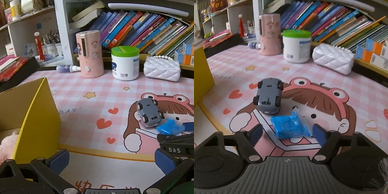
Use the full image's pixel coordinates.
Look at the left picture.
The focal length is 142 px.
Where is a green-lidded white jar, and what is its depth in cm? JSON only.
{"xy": [125, 63], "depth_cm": 41.4}
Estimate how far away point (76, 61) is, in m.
0.564
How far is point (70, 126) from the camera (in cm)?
31.4
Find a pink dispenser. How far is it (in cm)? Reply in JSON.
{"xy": [90, 54], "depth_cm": 43.2}
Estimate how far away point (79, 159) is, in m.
0.249
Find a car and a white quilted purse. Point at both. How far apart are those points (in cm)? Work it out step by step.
Car: at (149, 113), depth: about 27.4 cm
White quilted purse: at (162, 69), depth: about 41.8 cm
Offset across the image: about 17.1 cm
Depth offset = 41.8 - 27.4 = 14.4 cm
Straight-line distance = sqrt(offset across the image^2 + depth offset^2) = sqrt(17.1^2 + 14.4^2) = 22.4 cm
